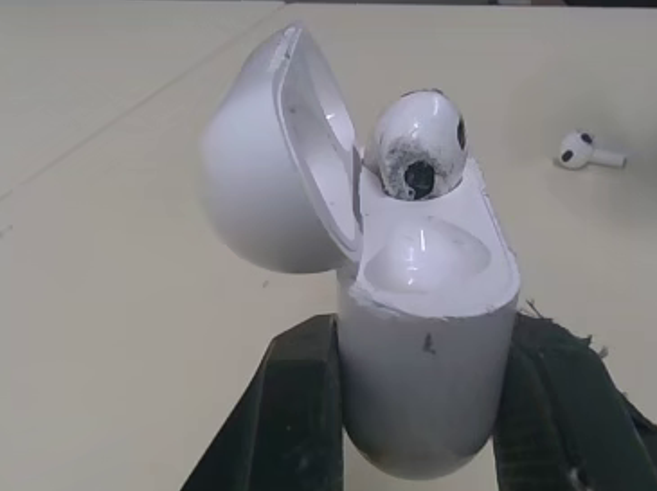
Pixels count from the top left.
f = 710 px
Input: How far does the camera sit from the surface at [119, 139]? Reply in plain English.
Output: The distance between the lens and the surface at [119, 139] is 39.9 centimeters.
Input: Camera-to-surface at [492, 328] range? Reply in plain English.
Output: The surface at [492, 328] is at a depth of 7.3 centimeters.
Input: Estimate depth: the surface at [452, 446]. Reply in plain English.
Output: The z-distance from the camera to the surface at [452, 446] is 8.1 centimeters.
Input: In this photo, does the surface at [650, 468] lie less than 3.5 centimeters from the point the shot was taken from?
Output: no
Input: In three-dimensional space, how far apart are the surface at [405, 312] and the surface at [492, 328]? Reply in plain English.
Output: distance from the surface at [405, 312] to the surface at [492, 328] is roughly 1.0 centimeters
